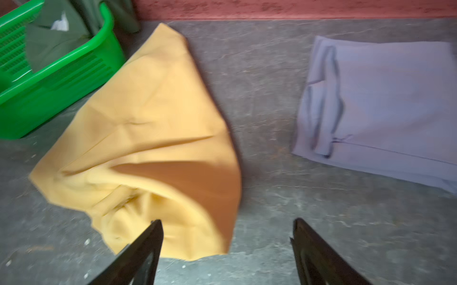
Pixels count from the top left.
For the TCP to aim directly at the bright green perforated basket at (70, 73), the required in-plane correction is 308 mm left and 56 mm up.
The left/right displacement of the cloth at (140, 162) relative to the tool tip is 125 mm left.
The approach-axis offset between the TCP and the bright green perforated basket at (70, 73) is 268 mm.
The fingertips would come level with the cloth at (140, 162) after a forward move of 130 mm.
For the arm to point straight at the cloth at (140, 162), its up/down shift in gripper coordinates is 44 mm down.
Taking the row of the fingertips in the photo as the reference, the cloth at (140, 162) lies above it.
